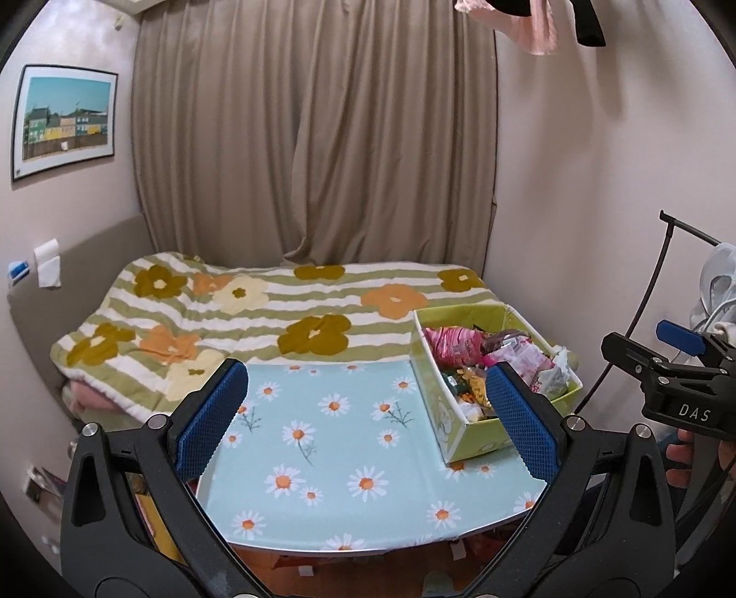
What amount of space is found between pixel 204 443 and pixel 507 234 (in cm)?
158.2

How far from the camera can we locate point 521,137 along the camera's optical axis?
1149mm

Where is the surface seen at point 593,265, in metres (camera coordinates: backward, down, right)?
(-0.808, -0.059, 0.834)

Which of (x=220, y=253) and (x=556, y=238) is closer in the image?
(x=556, y=238)

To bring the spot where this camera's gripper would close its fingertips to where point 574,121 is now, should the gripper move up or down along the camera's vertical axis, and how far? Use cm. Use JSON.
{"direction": "up", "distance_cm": 67.7}

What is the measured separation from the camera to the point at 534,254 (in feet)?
3.853

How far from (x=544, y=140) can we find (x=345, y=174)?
1026 mm

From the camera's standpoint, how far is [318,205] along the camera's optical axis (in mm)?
1510

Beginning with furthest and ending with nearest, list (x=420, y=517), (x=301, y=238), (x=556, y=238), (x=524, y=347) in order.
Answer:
(x=301, y=238) > (x=556, y=238) > (x=524, y=347) > (x=420, y=517)

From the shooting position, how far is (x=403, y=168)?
1.480 meters

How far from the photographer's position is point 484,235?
1.581 m

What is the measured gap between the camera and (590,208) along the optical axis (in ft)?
2.602

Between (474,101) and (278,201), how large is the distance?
1.263 meters

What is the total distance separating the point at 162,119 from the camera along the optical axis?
1124 mm

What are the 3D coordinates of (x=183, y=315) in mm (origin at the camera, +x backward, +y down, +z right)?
(-1054, 151, -814)

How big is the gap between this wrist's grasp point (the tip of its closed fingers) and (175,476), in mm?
99

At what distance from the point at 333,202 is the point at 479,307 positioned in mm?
1111

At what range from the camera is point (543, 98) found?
90.6 cm

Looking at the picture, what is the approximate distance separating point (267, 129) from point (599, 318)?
1.761 meters

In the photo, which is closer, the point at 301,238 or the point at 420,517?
the point at 420,517

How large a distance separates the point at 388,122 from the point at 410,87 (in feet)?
0.814

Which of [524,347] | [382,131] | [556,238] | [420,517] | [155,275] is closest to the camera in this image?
[420,517]

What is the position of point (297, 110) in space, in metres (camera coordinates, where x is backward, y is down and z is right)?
(-1.275, -0.909, -0.374)

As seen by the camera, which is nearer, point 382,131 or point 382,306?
point 382,306

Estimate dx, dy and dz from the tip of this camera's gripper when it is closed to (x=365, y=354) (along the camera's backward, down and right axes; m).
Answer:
(-0.804, 0.211, -0.008)

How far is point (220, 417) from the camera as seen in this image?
0.081m

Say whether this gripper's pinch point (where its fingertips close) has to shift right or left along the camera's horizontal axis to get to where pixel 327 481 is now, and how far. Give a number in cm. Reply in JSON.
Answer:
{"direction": "left", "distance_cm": 6.4}
